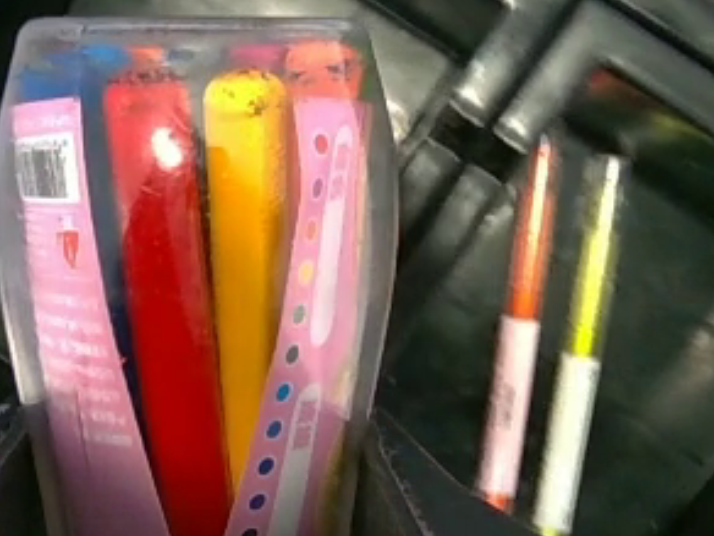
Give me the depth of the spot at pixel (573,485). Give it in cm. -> 26.6 centimetres
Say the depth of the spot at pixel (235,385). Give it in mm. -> 107 millimetres
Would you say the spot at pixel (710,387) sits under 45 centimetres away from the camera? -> yes
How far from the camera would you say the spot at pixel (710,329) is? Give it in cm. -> 27.0 centimetres
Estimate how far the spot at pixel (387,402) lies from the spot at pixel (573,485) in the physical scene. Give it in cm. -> 5.5 centimetres
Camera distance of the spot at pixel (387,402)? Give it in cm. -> 27.3 centimetres
